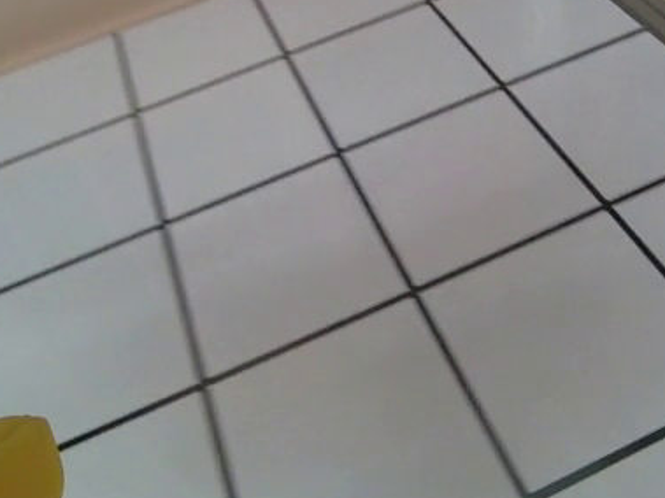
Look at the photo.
Can you tell if the spot at (239, 241) is more than 0.2 meters away from the camera?
yes
How far back from the lens is the spot at (92, 376)? Round it.
0.32 meters
Is it more than 0.52 meters from the camera to the spot at (153, 284)?
no
Find the distance between the spot at (125, 270) and the camera. Round it.
0.36 meters
depth of the spot at (265, 448)
Round it.
0.28 meters
I'm wondering how far the spot at (239, 241) is from the spot at (92, 376). Round it.
0.09 meters
what's the real distance the spot at (150, 246) to the spot at (265, 448)
Round it.
0.13 meters
For this image, determine the depth of the spot at (150, 246). Round it.
0.36 meters
